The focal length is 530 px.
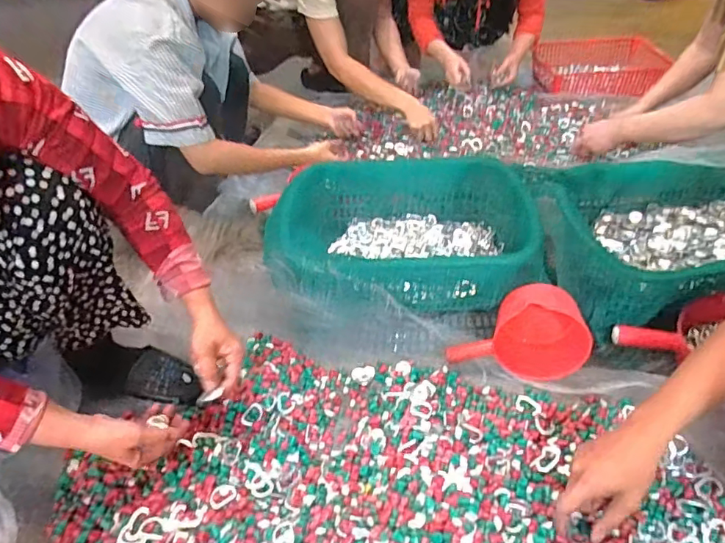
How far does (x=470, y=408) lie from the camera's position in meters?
0.83

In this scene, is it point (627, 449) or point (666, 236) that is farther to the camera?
point (666, 236)

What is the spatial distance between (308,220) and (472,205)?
1.209 ft

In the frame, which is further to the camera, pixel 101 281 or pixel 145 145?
pixel 145 145

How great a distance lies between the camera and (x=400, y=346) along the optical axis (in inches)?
37.34

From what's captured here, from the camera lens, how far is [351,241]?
1.13m

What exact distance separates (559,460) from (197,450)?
0.52 metres

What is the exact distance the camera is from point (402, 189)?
1.19m

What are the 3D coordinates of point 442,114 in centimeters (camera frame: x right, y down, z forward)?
(24.2, -47.1, 156.7)

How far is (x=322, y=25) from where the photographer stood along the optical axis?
148.5 centimetres

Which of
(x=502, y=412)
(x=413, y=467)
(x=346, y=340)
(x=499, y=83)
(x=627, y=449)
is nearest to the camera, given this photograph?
(x=627, y=449)

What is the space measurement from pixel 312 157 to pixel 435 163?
0.32 meters

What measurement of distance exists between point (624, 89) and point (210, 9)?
1.28 metres

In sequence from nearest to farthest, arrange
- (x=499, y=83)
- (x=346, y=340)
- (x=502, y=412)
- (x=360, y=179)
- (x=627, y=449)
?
(x=627, y=449), (x=502, y=412), (x=346, y=340), (x=360, y=179), (x=499, y=83)

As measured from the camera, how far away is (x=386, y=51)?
176.5 centimetres

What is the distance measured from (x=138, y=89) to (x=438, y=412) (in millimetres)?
969

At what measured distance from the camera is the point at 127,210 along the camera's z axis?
2.480ft

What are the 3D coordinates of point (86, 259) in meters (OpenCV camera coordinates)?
(-0.359, -0.016, 0.709)

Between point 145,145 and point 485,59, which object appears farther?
point 485,59

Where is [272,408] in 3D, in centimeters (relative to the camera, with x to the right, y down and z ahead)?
(-14.0, 21.4, 83.1)

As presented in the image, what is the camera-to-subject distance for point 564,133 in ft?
4.94

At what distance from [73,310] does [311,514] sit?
1.427ft

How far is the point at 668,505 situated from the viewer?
693 millimetres
